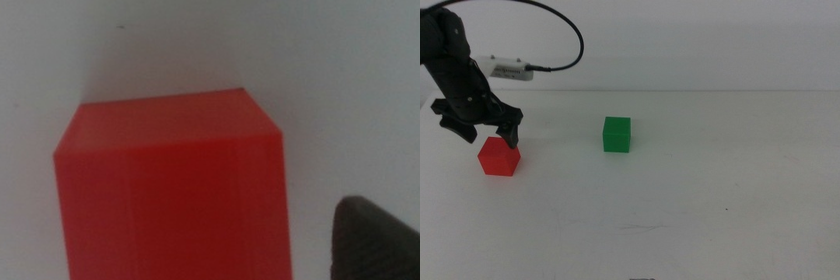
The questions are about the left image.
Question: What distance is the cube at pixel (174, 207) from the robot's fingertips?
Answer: 1.5 cm

